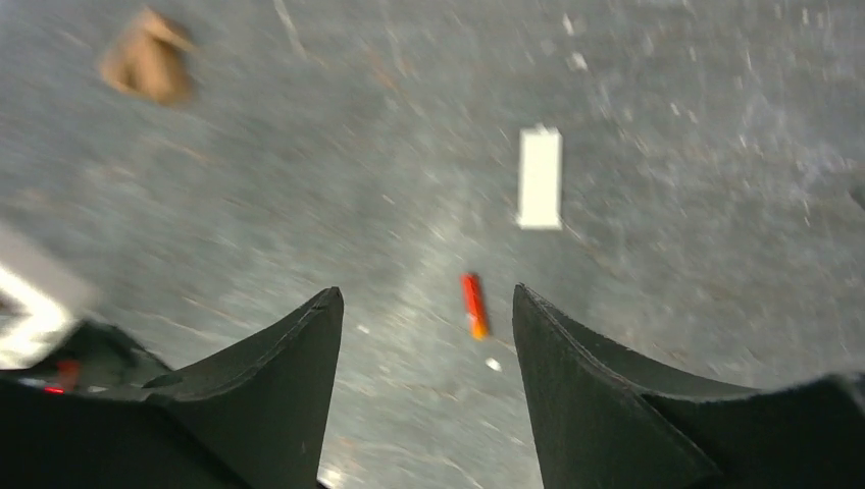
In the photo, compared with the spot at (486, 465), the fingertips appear higher.
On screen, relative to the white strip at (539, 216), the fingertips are lower.
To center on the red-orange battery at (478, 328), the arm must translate right.
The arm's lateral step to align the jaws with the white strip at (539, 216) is 0.072 metres to the right.
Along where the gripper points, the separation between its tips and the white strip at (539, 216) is 0.113 metres.
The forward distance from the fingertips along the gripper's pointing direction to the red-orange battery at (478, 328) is 0.061 metres.
